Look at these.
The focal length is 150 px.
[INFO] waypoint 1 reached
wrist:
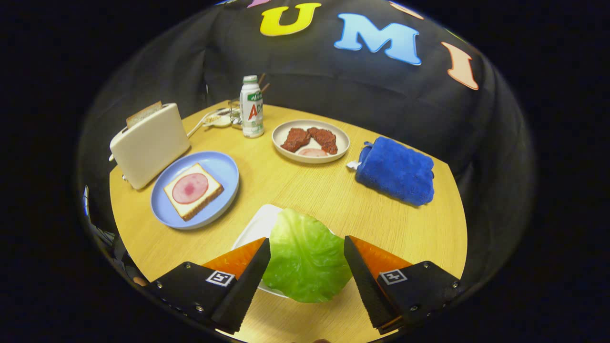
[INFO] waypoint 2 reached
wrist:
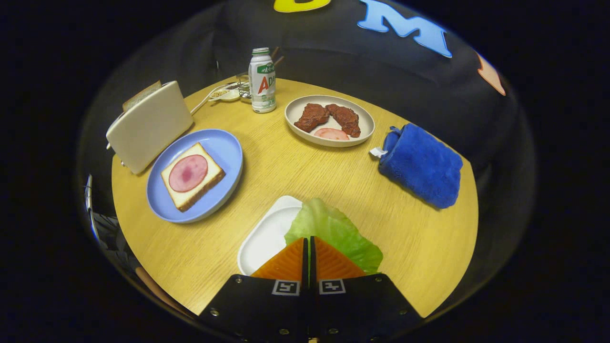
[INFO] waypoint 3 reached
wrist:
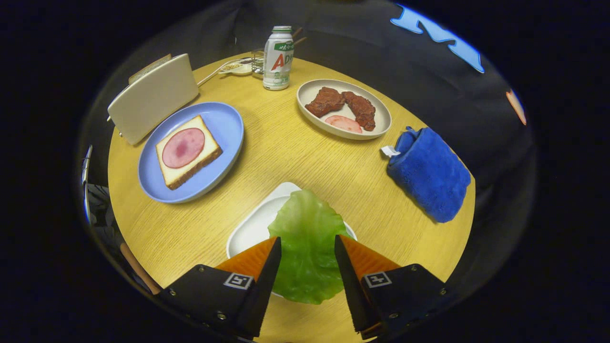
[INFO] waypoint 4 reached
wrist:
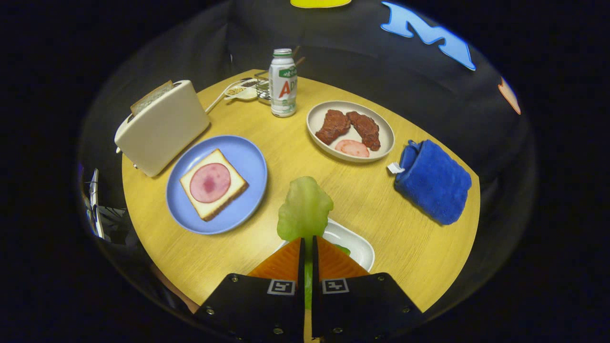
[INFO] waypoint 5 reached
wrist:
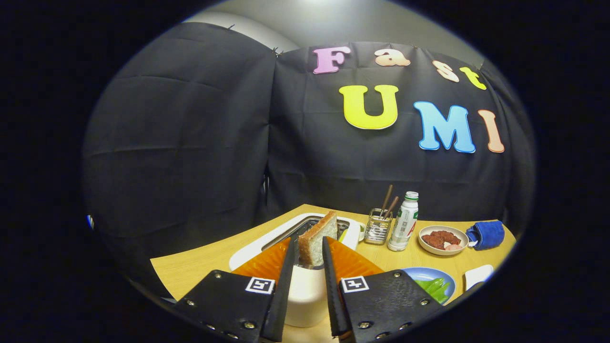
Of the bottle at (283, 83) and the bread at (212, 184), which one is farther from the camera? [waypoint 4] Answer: bottle
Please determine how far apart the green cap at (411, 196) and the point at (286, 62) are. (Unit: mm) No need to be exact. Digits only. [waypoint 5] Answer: 1187
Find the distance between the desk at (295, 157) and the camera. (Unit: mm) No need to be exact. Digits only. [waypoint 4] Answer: 292
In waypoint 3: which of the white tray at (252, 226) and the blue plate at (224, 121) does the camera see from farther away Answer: blue plate
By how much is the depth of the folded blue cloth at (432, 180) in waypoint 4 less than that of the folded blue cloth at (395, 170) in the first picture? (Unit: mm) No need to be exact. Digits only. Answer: 57
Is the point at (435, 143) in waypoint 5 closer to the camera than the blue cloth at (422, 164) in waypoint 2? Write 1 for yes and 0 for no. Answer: 0
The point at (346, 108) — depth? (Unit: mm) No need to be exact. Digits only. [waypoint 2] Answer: 348
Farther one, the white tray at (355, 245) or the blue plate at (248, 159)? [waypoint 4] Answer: blue plate
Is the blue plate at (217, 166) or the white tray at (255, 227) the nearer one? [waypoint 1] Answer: white tray
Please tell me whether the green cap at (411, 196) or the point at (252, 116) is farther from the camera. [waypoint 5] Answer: point at (252, 116)
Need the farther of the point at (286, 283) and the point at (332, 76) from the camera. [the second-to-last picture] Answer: point at (332, 76)
